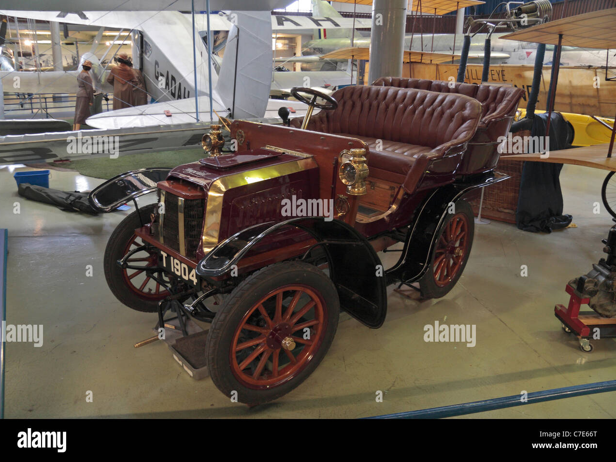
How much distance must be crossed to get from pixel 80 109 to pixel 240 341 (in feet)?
27.7

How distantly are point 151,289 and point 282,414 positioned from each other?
1.62 m

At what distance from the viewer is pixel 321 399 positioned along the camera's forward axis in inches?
96.4

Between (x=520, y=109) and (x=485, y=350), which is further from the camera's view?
(x=520, y=109)

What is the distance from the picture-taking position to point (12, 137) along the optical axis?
4.58 m

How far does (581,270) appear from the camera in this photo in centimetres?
424

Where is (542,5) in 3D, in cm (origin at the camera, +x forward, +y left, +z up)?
(565, -298, 287)

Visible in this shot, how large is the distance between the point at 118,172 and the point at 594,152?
693cm

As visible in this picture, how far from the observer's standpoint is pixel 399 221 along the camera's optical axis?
10.8ft

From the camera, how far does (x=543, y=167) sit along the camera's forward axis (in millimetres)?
5294

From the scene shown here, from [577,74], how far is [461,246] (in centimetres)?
763

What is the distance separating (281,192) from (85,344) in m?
1.64

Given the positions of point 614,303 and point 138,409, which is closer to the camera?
point 138,409

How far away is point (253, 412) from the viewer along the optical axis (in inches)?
92.9

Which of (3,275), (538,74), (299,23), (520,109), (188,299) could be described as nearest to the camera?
(3,275)

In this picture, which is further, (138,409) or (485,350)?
(485,350)

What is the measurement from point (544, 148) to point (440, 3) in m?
7.14

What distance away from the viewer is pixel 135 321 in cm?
320

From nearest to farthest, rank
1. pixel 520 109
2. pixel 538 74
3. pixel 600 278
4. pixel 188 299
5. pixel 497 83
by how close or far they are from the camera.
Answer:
pixel 600 278, pixel 188 299, pixel 538 74, pixel 520 109, pixel 497 83

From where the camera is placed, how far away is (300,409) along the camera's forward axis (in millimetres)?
2377

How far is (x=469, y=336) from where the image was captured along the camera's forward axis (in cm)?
313

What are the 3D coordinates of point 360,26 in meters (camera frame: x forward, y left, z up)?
(19.25, -2.26, 8.87)

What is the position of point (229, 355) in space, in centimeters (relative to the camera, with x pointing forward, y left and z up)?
(213, 38, -60)
